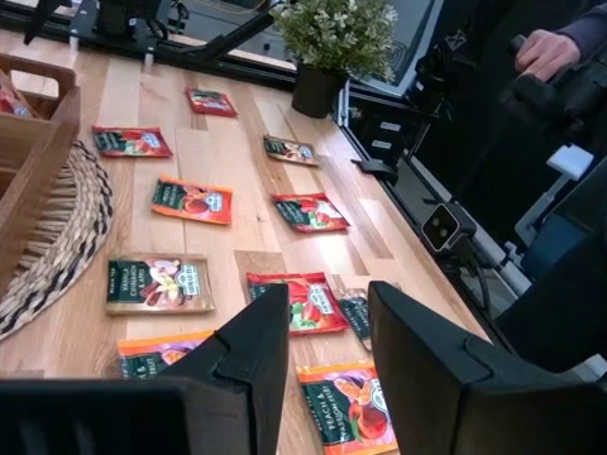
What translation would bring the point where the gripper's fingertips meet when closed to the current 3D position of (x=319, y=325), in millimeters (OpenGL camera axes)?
(5, -58, -218)

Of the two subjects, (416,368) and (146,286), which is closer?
(416,368)

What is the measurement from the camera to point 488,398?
53mm

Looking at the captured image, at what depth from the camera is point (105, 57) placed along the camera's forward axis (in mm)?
609

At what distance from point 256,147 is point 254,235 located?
0.600ft

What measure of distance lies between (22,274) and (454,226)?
400mm

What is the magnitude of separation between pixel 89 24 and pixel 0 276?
532 millimetres

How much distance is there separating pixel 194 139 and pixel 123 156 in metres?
0.099

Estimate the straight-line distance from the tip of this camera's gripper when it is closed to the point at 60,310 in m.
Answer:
0.232

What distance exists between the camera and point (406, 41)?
2.501 m

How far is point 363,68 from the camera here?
60.7cm

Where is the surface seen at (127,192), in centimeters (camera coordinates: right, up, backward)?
(-16.6, 3.3, -38.2)

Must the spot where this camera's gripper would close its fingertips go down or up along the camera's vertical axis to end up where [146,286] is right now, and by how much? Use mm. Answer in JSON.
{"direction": "down", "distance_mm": 23}

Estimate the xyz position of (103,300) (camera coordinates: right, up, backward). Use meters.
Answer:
(-0.141, -0.051, -0.283)

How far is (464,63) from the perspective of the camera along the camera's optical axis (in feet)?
2.576

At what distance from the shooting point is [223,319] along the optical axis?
0.305 metres

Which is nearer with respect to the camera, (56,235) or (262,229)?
(56,235)

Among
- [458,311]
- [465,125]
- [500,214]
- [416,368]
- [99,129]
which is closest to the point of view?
[416,368]

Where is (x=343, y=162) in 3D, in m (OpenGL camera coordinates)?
(0.056, 0.093, -0.589)

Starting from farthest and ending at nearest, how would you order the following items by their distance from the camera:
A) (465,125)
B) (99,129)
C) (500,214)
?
1. (465,125)
2. (500,214)
3. (99,129)

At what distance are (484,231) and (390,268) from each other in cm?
192.3

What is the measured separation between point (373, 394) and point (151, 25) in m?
0.657

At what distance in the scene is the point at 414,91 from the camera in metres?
0.855

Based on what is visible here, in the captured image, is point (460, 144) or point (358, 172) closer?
point (358, 172)

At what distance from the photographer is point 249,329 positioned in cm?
7.7

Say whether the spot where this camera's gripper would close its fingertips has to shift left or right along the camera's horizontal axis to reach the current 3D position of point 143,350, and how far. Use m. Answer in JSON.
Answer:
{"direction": "left", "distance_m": 0.111}

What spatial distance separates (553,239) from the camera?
129.9 cm
